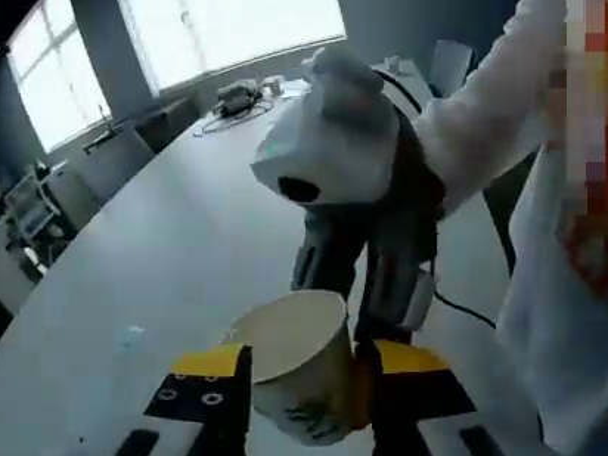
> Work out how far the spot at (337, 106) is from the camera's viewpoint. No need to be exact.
About 13 centimetres
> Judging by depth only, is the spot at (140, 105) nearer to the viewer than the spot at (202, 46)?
No
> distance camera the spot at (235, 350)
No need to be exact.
About 11 centimetres
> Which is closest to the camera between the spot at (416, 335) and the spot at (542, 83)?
The spot at (542, 83)
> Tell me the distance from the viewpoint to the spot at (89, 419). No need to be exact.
About 33 centimetres
